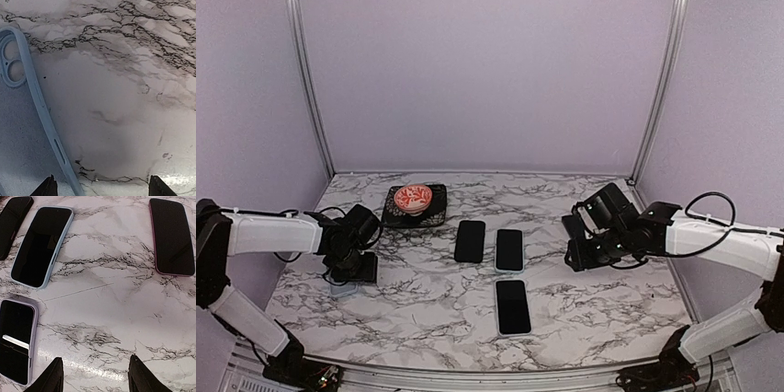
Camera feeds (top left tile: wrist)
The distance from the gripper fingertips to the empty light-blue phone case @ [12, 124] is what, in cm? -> 8.0 centimetres
